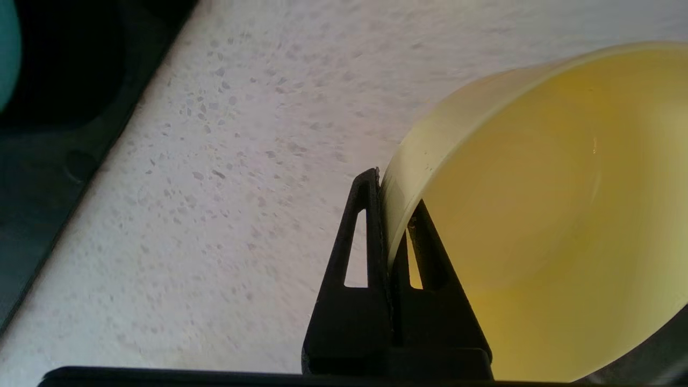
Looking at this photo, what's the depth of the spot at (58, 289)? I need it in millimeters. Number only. 182
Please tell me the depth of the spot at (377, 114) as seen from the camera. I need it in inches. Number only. 6.9
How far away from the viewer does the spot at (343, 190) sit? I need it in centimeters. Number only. 18.2
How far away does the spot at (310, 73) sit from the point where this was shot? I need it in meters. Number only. 0.175
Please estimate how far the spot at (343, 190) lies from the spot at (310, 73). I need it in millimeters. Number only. 61
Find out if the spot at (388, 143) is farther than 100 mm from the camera Yes
